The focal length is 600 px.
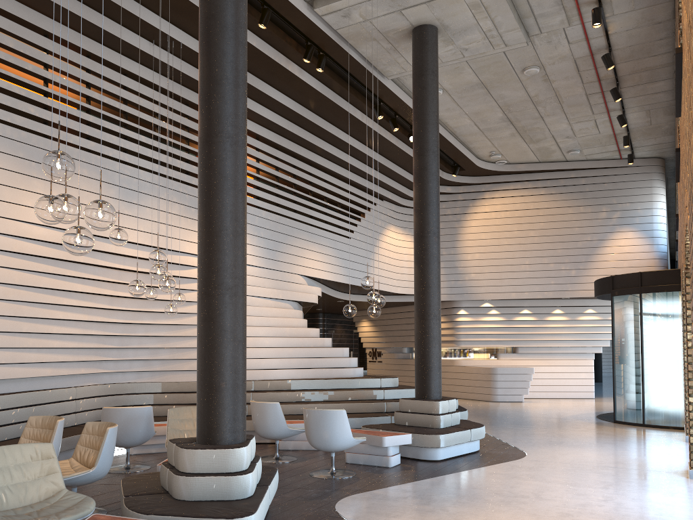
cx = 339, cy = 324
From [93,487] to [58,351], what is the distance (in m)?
2.29

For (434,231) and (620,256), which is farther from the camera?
(620,256)

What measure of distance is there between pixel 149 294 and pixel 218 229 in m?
3.75

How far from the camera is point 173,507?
13.2 feet

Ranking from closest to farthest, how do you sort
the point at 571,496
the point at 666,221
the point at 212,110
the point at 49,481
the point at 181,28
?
the point at 49,481 < the point at 212,110 < the point at 571,496 < the point at 181,28 < the point at 666,221

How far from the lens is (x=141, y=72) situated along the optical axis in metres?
8.35

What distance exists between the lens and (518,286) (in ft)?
51.3

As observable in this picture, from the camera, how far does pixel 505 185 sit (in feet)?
51.5

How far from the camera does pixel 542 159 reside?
1497 cm

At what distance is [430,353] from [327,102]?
5114mm

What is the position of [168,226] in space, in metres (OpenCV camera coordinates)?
(-2.51, -1.44, 8.74)

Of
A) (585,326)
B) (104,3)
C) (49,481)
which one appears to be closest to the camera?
(49,481)

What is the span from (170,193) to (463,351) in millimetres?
10646

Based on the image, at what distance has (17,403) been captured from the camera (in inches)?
277

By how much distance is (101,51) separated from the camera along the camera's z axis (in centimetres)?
778

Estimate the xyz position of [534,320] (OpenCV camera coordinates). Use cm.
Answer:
(544, -11, 1660)

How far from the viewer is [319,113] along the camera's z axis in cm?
1104

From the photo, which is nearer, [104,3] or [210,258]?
[210,258]

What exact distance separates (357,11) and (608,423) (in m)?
8.33

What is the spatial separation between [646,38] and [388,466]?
7615mm

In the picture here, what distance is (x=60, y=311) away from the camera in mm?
7507

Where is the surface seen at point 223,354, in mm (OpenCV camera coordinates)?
(-861, 222, 4432)
